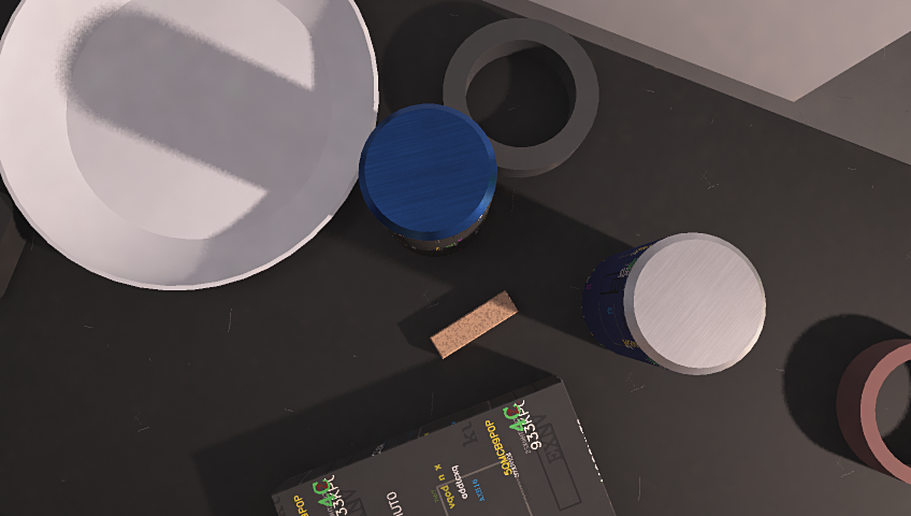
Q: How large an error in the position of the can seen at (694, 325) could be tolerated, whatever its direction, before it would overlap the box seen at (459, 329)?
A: 5 cm
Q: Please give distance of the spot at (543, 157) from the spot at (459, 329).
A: 13 cm
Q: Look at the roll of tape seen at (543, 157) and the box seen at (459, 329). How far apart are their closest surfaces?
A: 8 cm
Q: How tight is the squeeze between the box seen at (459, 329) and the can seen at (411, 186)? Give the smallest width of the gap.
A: 4 cm
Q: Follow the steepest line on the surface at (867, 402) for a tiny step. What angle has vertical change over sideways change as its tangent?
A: 0°
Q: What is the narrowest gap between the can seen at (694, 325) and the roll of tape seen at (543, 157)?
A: 7 cm
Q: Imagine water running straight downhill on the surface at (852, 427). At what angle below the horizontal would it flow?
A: 90°
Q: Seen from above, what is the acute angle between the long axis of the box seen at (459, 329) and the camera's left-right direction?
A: 32°
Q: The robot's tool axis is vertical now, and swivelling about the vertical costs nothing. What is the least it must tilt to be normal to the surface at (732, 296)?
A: 0°
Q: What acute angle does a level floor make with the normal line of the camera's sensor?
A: 85°
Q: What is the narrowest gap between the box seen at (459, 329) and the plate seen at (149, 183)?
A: 10 cm
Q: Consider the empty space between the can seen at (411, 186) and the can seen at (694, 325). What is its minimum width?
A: 8 cm
